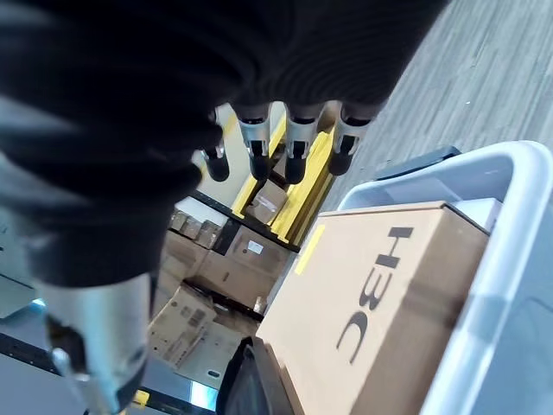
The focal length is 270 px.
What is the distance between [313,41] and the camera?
0.236ft

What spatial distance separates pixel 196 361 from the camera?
50.97 inches

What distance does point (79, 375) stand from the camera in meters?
0.101

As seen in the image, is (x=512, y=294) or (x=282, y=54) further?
(x=512, y=294)

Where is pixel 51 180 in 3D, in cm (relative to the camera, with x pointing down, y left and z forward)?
(-0.9, 4.9, 6.2)

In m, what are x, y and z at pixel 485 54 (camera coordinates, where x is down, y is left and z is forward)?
(-0.655, -0.871, 1.069)

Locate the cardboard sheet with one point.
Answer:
(371,284)

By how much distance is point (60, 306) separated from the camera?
8.4 centimetres

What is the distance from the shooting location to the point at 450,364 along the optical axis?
0.780ft

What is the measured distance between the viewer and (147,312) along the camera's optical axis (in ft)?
0.339

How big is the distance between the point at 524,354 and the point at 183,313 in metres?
1.263

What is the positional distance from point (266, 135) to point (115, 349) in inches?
6.03

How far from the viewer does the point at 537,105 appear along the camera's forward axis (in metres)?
0.765

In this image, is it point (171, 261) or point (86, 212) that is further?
point (171, 261)

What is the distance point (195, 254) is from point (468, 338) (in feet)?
5.153

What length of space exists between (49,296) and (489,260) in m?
0.320

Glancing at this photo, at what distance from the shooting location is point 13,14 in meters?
0.055

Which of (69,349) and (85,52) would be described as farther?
(69,349)
